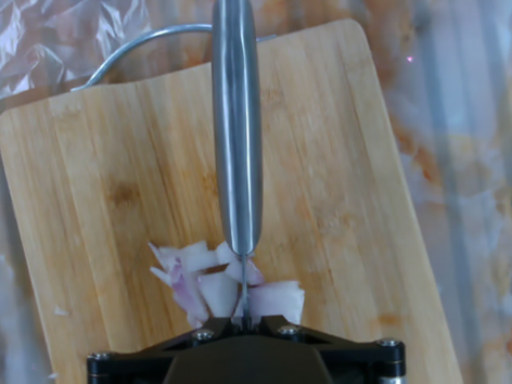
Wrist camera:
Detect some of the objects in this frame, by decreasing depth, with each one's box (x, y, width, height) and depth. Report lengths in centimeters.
1. chopped onion piece: [149, 243, 32, 29]; 29.6 cm
2. chopped onion piece: [180, 241, 29, 15]; 29.4 cm
3. chopped onion piece: [225, 259, 40, 26]; 29.1 cm
4. chopped onion piece: [215, 242, 24, 23]; 29.1 cm
5. chopped onion piece: [170, 265, 39, 57]; 28.8 cm
6. chopped onion piece: [182, 248, 37, 24]; 28.8 cm
7. chopped onion piece: [197, 272, 42, 46]; 28.5 cm
8. chopped onion piece: [234, 281, 71, 43]; 28.4 cm

